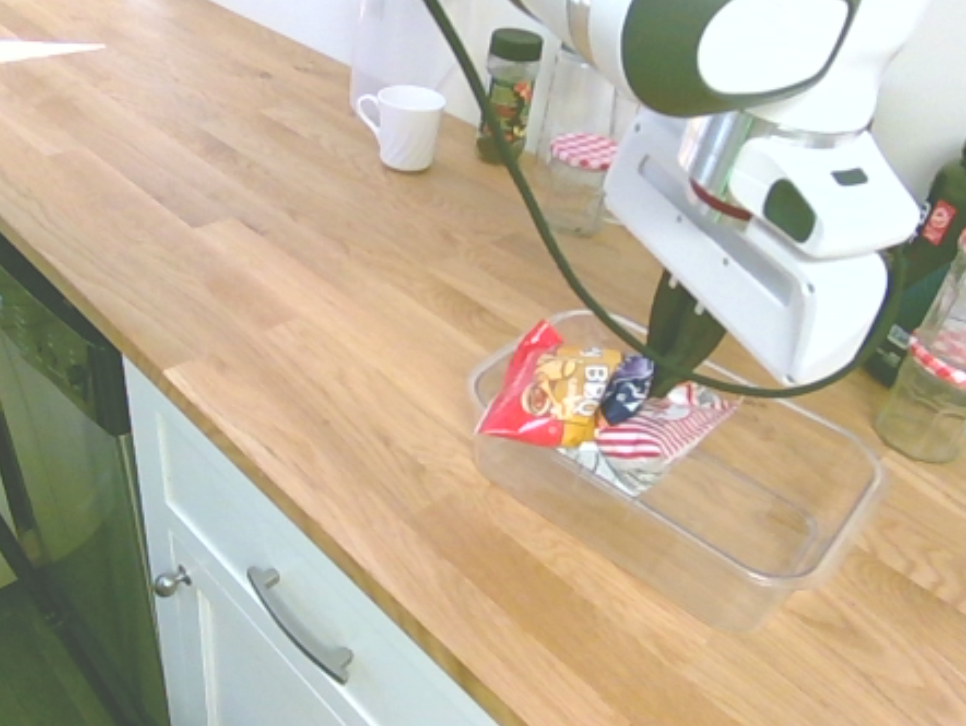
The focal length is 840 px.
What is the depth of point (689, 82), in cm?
34.9
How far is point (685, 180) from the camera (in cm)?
50.2
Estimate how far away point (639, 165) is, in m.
0.534
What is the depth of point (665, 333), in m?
0.552
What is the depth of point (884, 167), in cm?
42.5
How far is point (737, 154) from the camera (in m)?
0.428
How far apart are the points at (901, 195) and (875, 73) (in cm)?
6.1
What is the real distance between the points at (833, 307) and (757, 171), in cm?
7.7
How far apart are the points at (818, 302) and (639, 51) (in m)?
0.163
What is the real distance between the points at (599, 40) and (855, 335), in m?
0.206
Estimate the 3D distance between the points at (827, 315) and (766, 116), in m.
0.103
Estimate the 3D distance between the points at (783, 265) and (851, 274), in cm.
3.8
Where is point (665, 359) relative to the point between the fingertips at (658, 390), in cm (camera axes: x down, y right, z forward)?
-2.1, -0.5, -3.0
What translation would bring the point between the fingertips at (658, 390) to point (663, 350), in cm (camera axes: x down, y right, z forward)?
-2.7, -0.6, -2.8
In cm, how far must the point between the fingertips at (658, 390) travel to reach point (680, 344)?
5.6
